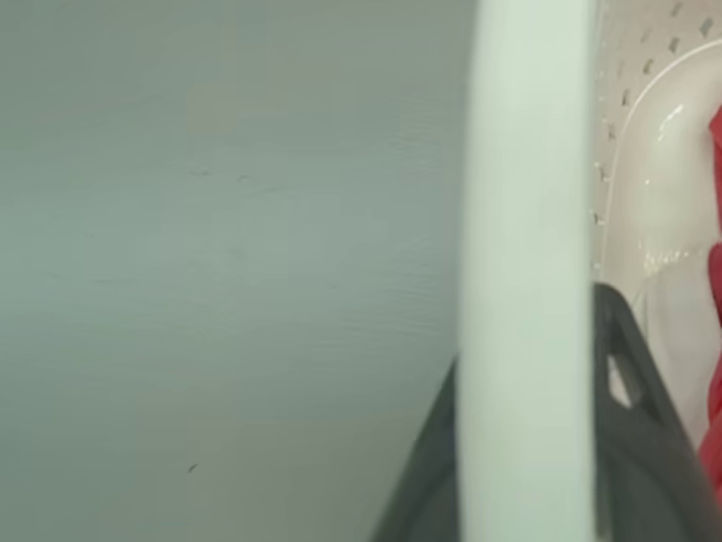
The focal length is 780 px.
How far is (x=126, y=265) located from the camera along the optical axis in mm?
381

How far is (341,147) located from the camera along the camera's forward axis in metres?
0.355

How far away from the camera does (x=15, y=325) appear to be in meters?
0.386

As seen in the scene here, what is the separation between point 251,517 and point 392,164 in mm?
166

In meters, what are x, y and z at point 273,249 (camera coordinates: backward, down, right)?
(-0.362, -0.010, -0.037)

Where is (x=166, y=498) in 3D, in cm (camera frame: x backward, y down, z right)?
(-36.5, 10.1, -8.3)

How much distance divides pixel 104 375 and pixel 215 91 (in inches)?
5.46

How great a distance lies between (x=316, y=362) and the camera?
0.353 meters

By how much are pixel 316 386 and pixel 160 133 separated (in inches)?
5.45

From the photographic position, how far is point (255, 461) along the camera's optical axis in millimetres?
358

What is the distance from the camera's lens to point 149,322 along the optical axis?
377 millimetres

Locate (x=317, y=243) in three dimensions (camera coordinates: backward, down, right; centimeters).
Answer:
(-35.4, -1.2, -1.7)

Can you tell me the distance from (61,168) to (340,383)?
0.163 meters

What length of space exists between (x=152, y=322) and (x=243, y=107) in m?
0.106

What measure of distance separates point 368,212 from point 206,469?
0.135m

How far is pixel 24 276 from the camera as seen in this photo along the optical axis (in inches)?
15.24

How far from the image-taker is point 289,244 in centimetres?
36.0

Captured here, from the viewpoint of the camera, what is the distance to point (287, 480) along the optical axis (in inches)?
13.88
